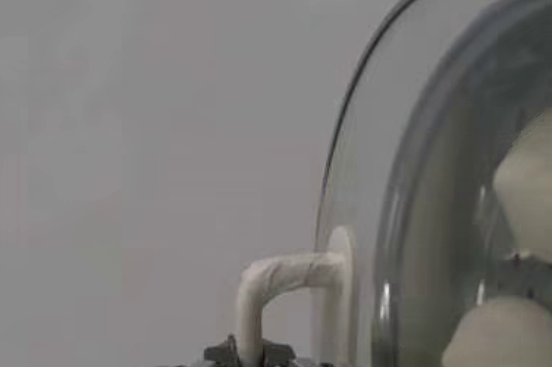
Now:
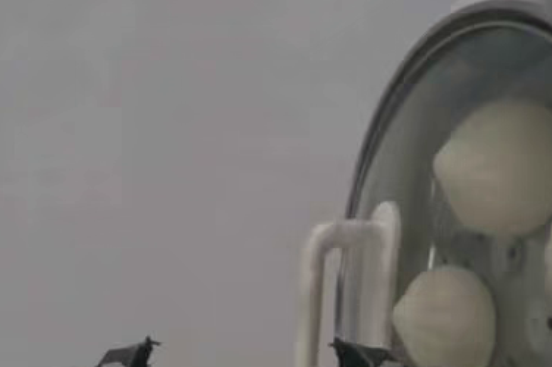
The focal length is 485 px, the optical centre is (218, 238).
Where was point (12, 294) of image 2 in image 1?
[11, 333]
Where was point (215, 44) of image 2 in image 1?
[215, 40]
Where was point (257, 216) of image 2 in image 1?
[275, 229]
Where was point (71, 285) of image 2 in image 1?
[74, 319]
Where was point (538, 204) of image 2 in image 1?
out of view
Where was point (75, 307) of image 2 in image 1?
[80, 343]
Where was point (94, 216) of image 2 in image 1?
[94, 242]
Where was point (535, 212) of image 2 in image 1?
out of view
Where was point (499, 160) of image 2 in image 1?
out of view
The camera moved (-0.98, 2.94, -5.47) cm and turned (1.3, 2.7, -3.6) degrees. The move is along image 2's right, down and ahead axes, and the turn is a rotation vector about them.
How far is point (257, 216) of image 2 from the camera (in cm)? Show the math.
In image 1: (275, 229)
Lens distortion: small
Without the rotation = (275, 229) rotated by (-1.3, -2.7, 3.6) degrees = (252, 243)
Shift in y = 243 − 216 = 27 px
Pixels from centre = 243 − 238 = 5 px
Depth = (focal length × move down − pixels from centre × move ahead) / shift = (485 × 2.94 − 5 × (-5.47)) / 27 = (1425.9 − (-27.35)) / 27 = 1453.25 / 27 = 53.8 cm
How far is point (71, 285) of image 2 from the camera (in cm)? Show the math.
In image 1: (74, 319)
Lens distortion: small
Without the rotation = (74, 319) rotated by (-1.3, -2.7, 3.6) degrees = (43, 322)
Shift in y = 322 − 285 = 37 px
Pixels from centre = 322 − 238 = 84 px
Depth = (focal length × move down − pixels from centre × move ahead) / shift = (485 × 2.94 − 84 × (-5.47)) / 37 = (1425.9 − (-459.48)) / 37 = 1885.38 / 37 = 51.0 cm
